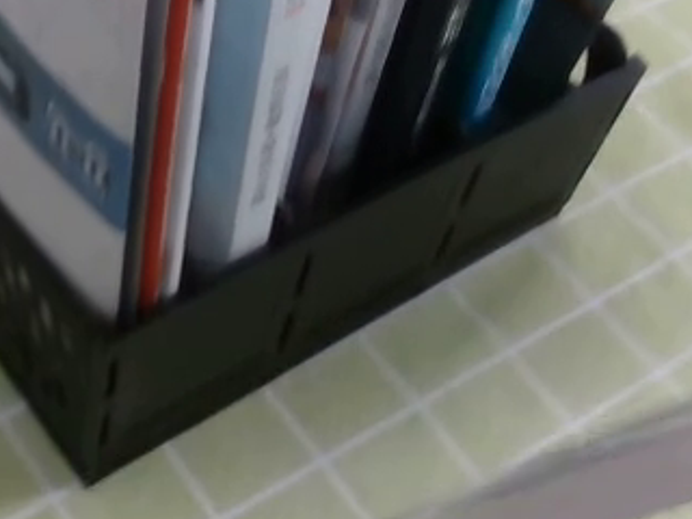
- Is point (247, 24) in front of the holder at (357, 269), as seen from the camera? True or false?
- true
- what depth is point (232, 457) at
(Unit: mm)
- 513 mm
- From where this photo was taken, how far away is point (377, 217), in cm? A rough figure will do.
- 47 cm
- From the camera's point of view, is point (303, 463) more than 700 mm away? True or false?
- false
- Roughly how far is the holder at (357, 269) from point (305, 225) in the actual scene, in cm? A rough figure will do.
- 6 cm
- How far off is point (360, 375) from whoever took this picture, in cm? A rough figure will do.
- 54 cm
